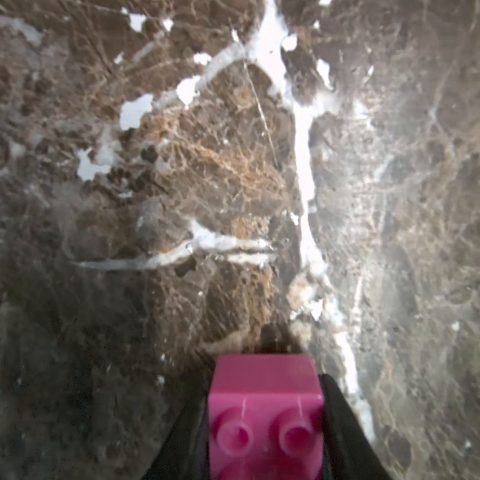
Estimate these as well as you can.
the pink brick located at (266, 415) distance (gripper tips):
16 mm
